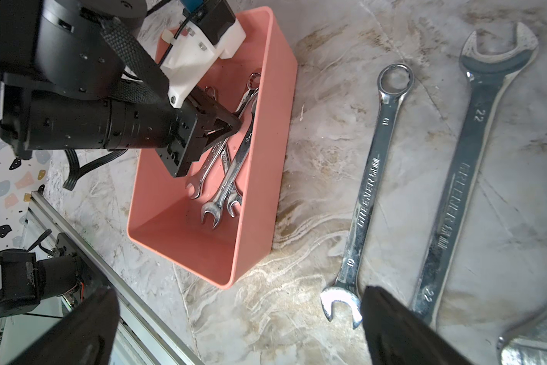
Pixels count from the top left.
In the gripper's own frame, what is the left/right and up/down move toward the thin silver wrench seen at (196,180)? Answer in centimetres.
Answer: 6.4 to the left, 10.2 down
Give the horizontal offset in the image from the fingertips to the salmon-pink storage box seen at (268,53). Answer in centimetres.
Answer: 2.1 to the right
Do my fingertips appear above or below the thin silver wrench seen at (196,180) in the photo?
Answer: below
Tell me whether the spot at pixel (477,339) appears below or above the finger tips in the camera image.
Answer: below
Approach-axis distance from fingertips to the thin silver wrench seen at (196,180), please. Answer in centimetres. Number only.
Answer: 23.9
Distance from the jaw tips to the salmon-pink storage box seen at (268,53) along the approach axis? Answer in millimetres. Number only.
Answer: 170
